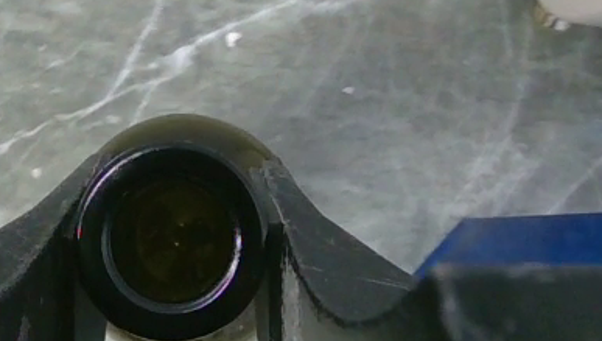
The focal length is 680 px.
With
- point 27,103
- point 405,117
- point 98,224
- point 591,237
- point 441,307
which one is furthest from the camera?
point 405,117

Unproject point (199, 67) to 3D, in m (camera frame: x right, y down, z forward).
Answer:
(-0.062, -0.062, 0.401)

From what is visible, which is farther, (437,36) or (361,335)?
(437,36)

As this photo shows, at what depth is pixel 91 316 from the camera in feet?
0.384

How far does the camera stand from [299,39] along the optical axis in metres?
0.411

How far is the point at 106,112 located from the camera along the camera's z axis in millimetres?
391

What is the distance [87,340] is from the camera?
0.384 feet

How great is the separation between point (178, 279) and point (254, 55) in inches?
11.80

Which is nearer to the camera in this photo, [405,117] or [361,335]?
[361,335]

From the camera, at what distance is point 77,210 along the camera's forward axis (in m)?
0.109

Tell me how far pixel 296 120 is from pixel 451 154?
0.095 m

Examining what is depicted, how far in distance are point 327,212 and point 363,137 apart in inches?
1.94

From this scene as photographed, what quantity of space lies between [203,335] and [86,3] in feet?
1.060

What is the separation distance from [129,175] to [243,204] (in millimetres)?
21

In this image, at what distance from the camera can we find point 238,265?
121 mm

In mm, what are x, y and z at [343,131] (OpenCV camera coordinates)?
(24, -24, 410)

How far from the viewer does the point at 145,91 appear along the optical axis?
0.396m

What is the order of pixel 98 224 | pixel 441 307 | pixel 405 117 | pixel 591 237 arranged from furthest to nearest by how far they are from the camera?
pixel 405 117 > pixel 591 237 > pixel 98 224 > pixel 441 307

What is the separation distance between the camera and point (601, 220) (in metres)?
0.267

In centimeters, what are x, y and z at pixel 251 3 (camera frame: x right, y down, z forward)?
(-3.1, -10.3, 40.9)

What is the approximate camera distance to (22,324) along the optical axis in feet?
0.248

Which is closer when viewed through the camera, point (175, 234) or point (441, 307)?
point (441, 307)

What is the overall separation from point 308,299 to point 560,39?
0.406 m
